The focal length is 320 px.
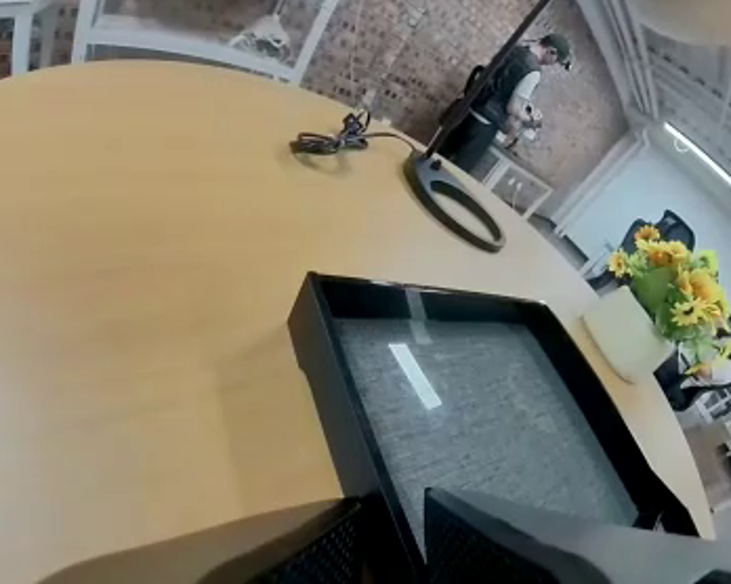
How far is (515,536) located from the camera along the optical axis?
6.0 cm

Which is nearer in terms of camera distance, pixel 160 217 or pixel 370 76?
pixel 160 217

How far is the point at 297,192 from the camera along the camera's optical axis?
26.8cm

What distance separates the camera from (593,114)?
337.6cm

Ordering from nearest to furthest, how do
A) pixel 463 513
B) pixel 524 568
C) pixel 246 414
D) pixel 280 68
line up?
pixel 524 568 < pixel 463 513 < pixel 246 414 < pixel 280 68

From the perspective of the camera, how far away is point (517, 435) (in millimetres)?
166

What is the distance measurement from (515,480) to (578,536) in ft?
0.347

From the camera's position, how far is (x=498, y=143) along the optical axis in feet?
7.928

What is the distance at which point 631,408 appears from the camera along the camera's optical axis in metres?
0.294

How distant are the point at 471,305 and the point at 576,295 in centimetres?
37.4

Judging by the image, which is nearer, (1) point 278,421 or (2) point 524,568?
(2) point 524,568

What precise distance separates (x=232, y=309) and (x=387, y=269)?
0.409 ft

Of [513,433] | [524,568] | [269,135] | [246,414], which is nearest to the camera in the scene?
[524,568]

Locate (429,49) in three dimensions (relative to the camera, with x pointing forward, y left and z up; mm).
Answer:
(2097, -435, 1843)

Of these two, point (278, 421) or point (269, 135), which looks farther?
point (269, 135)

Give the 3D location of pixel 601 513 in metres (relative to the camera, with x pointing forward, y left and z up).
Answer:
(0.144, -0.153, -0.143)

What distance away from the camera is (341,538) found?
88 millimetres

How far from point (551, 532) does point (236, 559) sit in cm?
7.9

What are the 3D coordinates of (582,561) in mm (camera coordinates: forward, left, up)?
(43, -44, -55)

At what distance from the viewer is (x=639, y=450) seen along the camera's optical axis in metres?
0.168

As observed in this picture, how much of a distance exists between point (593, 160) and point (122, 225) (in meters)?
5.879

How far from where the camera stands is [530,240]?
0.538 metres

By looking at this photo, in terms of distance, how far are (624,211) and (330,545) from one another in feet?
18.163
